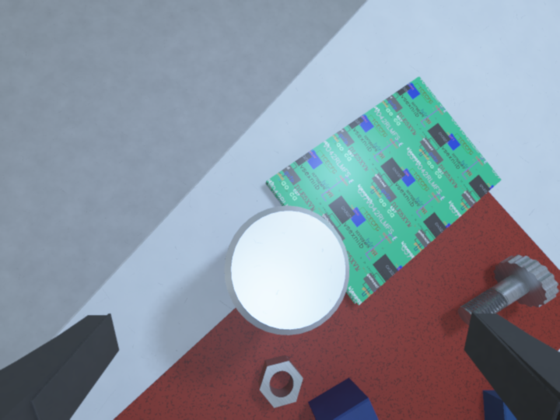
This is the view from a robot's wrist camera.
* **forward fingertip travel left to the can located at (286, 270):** 0.074 m
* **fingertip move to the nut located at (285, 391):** 0.000 m to the left, 0.160 m down, 0.115 m forward
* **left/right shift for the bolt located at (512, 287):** 0.210 m to the right
